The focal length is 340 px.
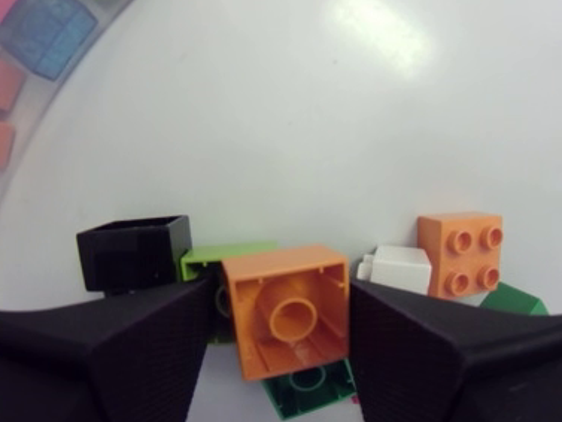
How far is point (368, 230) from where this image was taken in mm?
130

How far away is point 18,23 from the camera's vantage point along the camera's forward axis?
0.210 feet

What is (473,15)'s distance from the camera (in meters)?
0.125

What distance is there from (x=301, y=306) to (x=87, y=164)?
0.098 metres

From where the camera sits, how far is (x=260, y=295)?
0.290 feet

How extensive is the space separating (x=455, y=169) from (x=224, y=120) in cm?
9.8

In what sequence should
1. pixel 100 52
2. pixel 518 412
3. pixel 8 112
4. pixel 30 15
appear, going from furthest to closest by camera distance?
pixel 100 52
pixel 8 112
pixel 30 15
pixel 518 412

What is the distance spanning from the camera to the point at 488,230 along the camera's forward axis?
111mm

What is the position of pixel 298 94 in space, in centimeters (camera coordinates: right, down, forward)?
(0.7, -4.4, 12.3)

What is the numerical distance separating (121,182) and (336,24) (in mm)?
106

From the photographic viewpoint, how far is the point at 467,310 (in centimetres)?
6.0

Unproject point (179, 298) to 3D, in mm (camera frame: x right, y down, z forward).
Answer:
(-24, 21, 76)

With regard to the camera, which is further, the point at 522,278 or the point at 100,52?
the point at 522,278

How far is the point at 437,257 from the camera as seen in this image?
0.380 feet

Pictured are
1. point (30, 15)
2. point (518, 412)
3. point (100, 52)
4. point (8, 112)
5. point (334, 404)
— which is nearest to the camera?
point (518, 412)

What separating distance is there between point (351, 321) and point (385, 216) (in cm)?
5.4

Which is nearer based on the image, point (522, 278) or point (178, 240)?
point (178, 240)

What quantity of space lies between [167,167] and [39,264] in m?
0.076

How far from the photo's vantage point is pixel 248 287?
89 mm

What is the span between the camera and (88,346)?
4.0cm

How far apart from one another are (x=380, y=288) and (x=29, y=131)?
143 millimetres

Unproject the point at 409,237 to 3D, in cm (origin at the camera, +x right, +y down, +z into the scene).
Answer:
(5.3, 1.1, 13.2)

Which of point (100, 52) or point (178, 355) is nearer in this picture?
point (178, 355)
